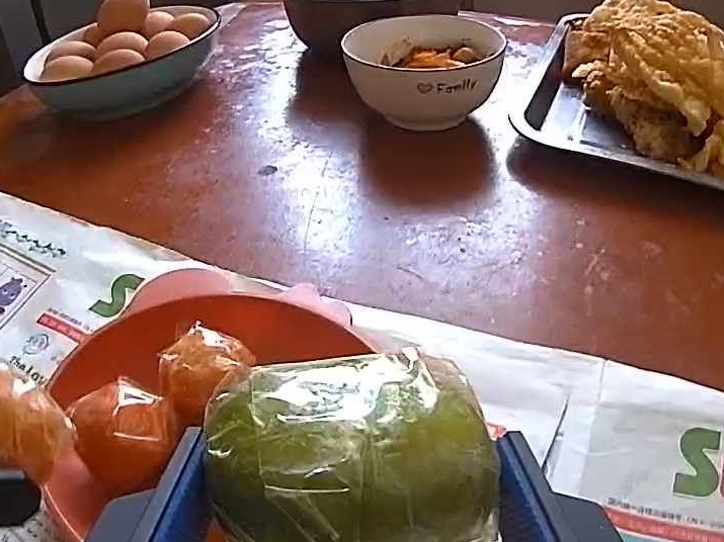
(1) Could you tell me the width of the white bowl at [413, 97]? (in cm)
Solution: about 10.0 cm
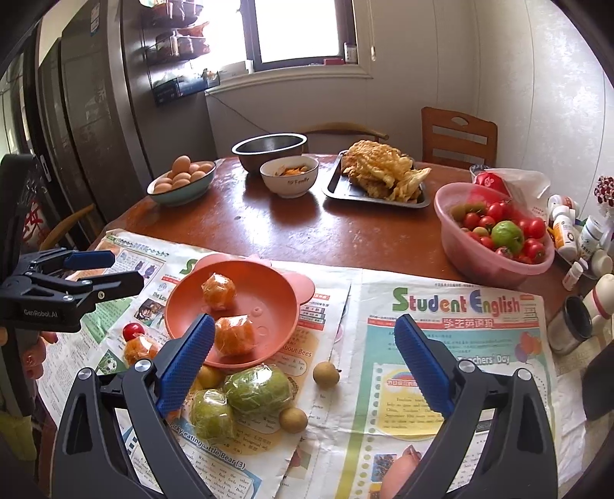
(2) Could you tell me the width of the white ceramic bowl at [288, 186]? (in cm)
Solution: about 10.0 cm
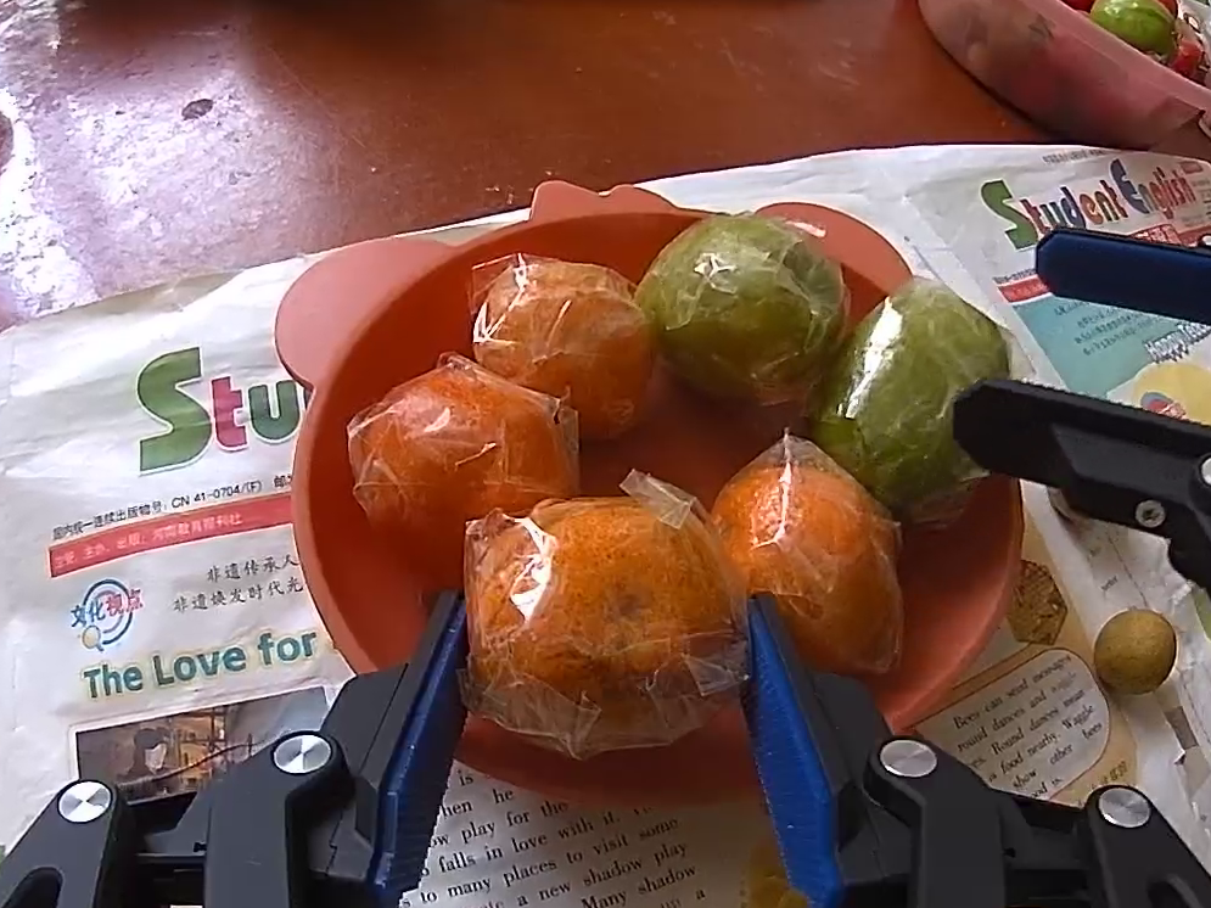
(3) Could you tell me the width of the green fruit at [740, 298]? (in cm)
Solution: about 4.1 cm
